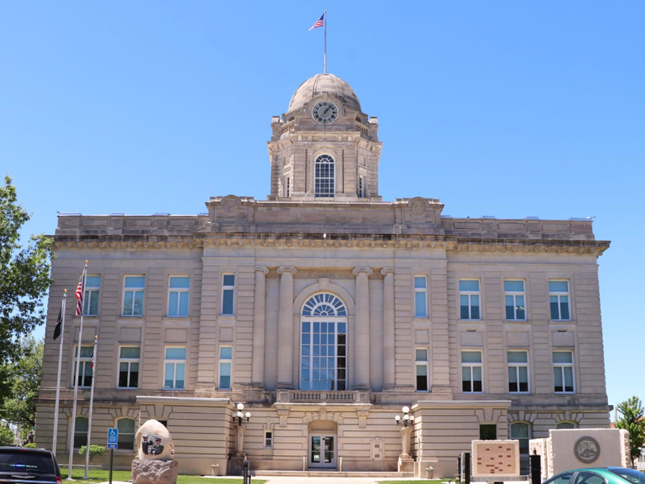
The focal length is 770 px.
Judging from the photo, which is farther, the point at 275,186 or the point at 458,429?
the point at 275,186

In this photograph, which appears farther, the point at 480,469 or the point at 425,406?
the point at 425,406

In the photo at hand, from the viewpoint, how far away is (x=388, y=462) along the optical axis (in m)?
45.3

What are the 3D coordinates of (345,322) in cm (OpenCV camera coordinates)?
(147, 509, 4856)

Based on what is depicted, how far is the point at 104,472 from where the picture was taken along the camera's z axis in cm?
4278

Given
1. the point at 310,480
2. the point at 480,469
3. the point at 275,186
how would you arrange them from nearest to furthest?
the point at 480,469, the point at 310,480, the point at 275,186

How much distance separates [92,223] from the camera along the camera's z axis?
5078 centimetres

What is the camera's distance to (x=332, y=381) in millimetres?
47719

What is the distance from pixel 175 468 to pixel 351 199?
28989 millimetres

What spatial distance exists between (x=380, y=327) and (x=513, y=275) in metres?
9.45

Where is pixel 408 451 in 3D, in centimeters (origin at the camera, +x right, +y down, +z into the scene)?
(501, 1221, 4494)

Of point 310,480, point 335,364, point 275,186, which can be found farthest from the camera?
point 275,186

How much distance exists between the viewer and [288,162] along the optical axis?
57812 mm

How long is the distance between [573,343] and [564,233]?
284 inches

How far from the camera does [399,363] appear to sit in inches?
1857

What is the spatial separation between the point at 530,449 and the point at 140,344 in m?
27.1

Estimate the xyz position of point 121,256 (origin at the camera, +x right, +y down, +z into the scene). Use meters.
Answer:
(-13.02, 0.93, 50.00)

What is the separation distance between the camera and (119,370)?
4853 centimetres

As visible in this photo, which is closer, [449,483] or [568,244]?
[449,483]

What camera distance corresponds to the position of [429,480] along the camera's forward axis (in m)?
39.7

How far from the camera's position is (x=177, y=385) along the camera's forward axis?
158 feet

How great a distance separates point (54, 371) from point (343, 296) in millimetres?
18621

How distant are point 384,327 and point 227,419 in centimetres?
1118
